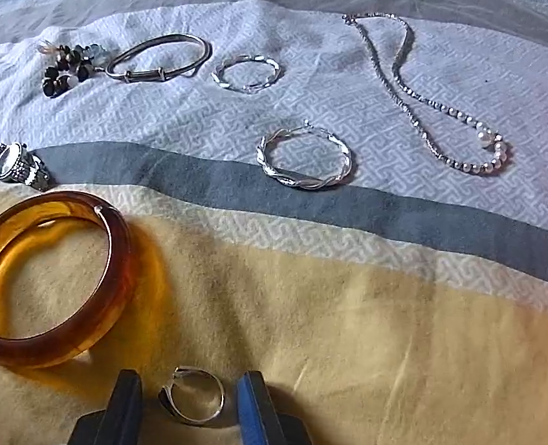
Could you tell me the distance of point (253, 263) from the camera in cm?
13.5

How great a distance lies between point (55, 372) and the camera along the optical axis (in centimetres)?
10.7

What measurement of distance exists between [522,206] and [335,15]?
0.19 m

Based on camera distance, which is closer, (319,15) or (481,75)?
(481,75)

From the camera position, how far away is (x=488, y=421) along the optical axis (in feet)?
0.32

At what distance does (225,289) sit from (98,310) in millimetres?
42

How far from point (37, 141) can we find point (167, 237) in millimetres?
120

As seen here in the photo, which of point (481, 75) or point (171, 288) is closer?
point (171, 288)

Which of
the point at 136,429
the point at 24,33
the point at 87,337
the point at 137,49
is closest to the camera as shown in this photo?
the point at 136,429

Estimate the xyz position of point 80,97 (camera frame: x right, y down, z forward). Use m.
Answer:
(-0.113, -0.080, 0.216)

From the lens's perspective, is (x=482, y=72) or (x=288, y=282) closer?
(x=288, y=282)

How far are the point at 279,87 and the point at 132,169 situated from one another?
0.294ft

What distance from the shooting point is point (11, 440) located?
0.09 meters

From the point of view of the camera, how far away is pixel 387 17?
0.26 metres

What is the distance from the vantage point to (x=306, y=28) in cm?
25.1

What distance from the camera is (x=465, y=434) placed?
9.4cm

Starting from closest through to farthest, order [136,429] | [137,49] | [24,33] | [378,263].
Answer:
1. [136,429]
2. [378,263]
3. [137,49]
4. [24,33]

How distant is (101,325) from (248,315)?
0.05 meters

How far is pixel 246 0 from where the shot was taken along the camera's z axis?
28.2 cm

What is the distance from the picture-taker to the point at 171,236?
0.14m

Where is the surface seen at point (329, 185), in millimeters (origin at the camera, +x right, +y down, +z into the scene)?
(22, -15, 157)

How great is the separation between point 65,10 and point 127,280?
419 mm

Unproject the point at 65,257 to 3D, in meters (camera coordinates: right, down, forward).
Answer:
(-0.080, 0.012, 0.138)
